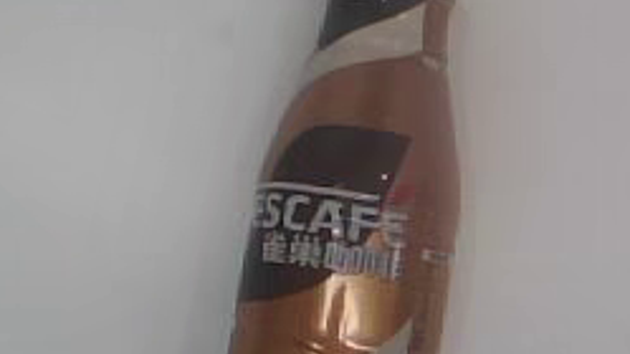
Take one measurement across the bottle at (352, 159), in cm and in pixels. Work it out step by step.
Real size ≈ 5.0 cm
Opposite edges: (272, 148), (455, 175)
Size in pixels = √((455 − 272)² + (175 − 148)²) = 185 px
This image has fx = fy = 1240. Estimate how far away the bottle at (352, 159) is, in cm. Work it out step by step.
Distance from the camera = focal length × real size ÷ size in pixels = 1240 × 5.0 ÷ 185 = 33.5 cm
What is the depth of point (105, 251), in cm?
36.9
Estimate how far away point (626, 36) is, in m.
0.39
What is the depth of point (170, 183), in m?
0.37
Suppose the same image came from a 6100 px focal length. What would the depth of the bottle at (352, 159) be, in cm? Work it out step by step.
Distance from the camera = focal length × real size ÷ size in pixels = 6100 × 5.0 ÷ 185 = 164.9 cm
